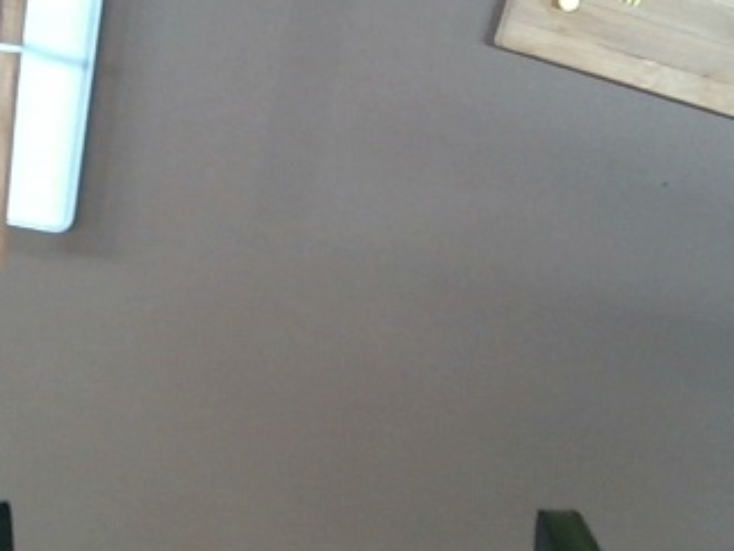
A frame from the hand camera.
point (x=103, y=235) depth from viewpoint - 57.4 cm.
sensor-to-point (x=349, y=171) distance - 58.2 cm.
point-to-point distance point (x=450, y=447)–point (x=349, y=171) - 21.6 cm.
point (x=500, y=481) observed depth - 66.2 cm.
